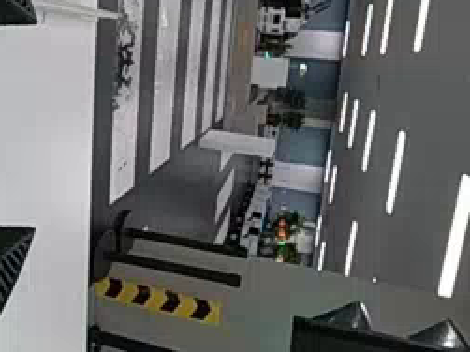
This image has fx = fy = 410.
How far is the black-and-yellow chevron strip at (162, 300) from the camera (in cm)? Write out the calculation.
Physical size ≈ 78.6 cm
Opposite edges: (96, 285), (220, 315)
Size in pixels = √((220 − 96)² + (315 − 285)²) = 128 px
Distance = focal length × physical size / size in pixels = 410 × 78.6 / 128 = 251.8 cm
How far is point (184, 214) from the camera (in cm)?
477.9
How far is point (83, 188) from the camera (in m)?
0.664
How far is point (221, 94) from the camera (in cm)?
617.6
